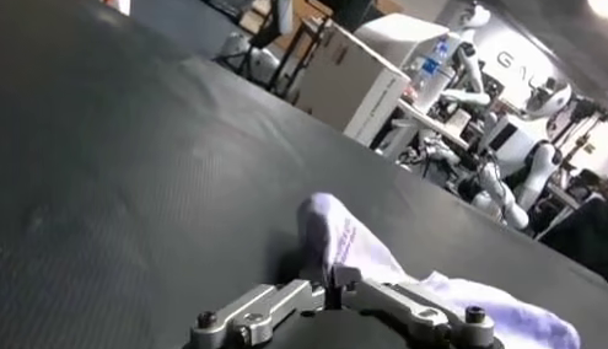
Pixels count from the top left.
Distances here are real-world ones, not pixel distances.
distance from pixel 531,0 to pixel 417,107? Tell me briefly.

They're about 6.777 m apart.

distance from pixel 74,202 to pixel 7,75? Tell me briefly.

They're about 0.120 m apart.

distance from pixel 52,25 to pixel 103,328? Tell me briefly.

They're about 0.306 m apart.

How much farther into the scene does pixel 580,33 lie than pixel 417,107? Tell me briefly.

Pixel 580,33 is farther by 4.925 m.

